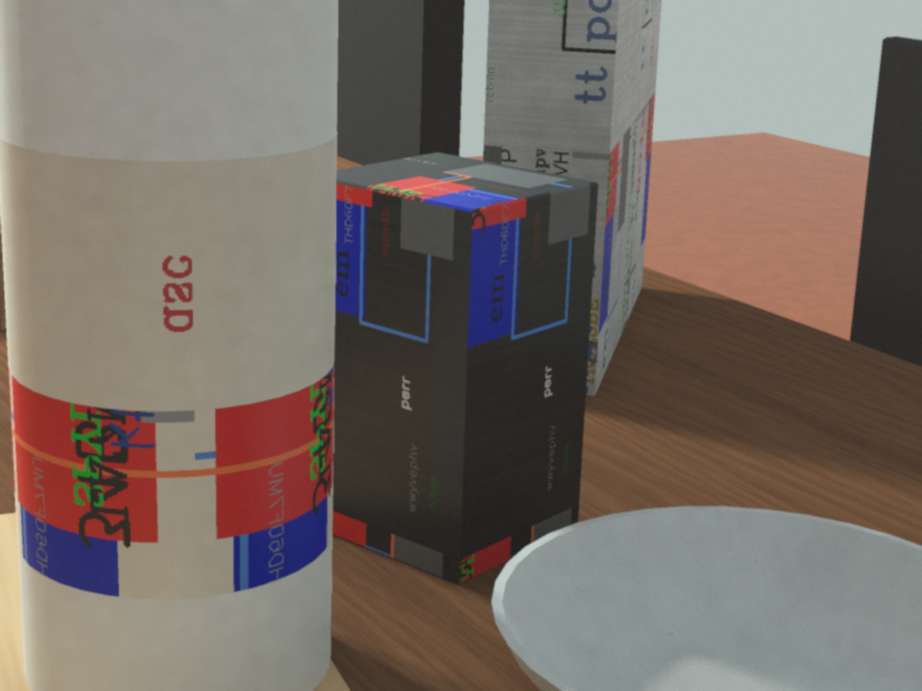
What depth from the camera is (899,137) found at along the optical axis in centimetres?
230.7

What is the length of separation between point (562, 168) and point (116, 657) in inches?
13.23

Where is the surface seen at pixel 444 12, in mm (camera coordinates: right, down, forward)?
(-14, -270, 1311)

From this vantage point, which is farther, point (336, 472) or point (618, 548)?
point (336, 472)

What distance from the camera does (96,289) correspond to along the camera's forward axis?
1.299ft

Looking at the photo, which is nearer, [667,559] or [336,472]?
[667,559]

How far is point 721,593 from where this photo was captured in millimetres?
503

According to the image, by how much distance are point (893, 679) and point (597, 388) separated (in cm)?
27.8

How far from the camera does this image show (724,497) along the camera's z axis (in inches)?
24.00

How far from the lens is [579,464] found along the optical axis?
0.569 meters

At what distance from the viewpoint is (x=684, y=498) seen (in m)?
0.607

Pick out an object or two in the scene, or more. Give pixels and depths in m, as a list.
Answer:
- box (459,358): 0.507 m

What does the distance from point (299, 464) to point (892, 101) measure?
6.654 ft

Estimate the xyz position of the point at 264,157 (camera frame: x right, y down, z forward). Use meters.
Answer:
(-0.048, -0.046, 0.396)

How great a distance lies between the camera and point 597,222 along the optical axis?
693mm

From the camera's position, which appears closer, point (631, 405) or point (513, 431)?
point (513, 431)

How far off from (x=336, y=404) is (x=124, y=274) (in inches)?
6.46

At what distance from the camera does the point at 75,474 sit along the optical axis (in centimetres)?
41.3
